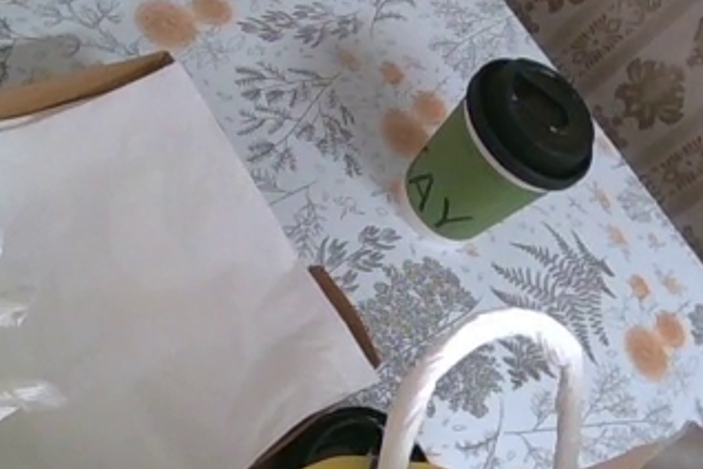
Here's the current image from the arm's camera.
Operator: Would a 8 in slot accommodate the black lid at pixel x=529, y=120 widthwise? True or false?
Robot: True
